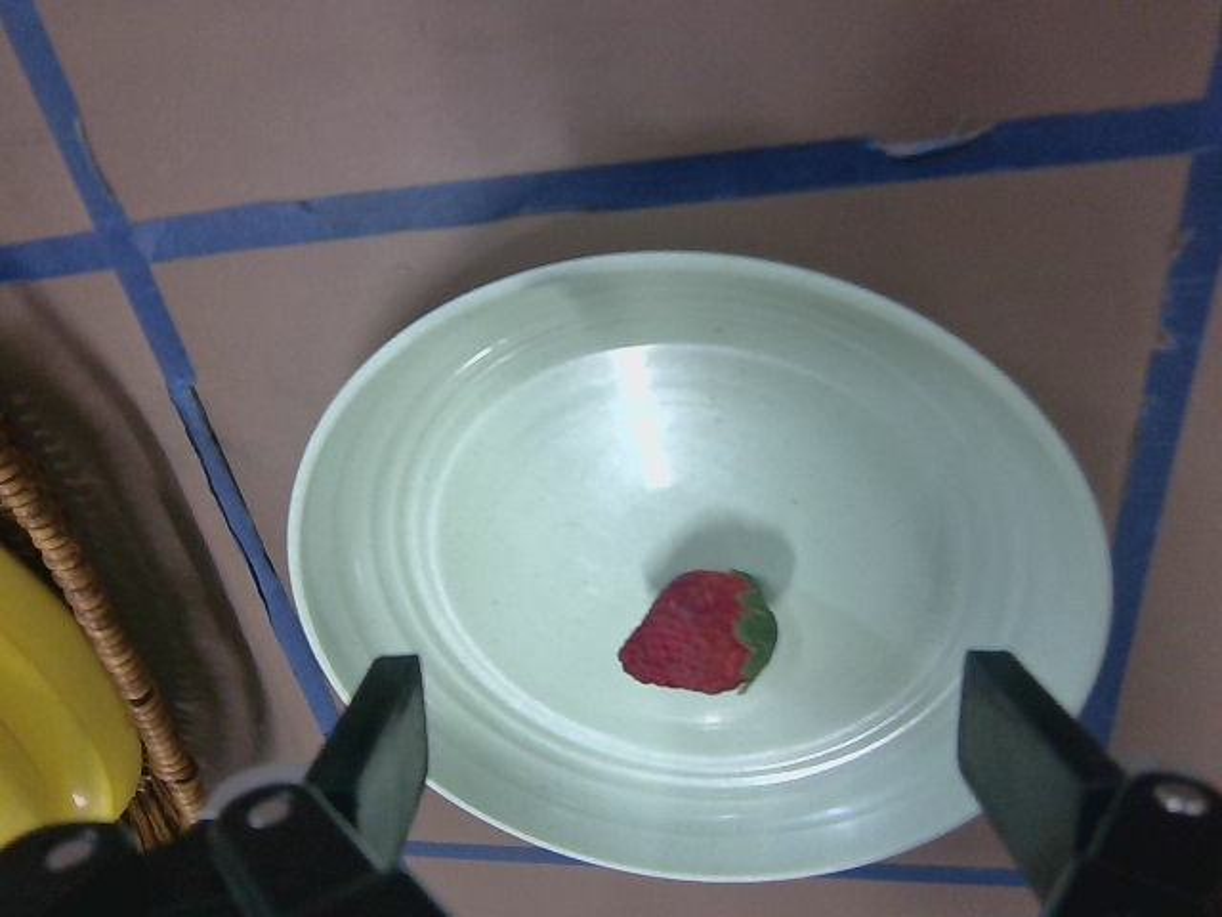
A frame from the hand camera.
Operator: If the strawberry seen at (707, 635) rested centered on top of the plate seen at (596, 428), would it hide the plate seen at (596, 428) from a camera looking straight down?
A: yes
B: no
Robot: B
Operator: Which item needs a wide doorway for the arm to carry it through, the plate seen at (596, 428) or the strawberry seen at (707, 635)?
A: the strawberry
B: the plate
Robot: B
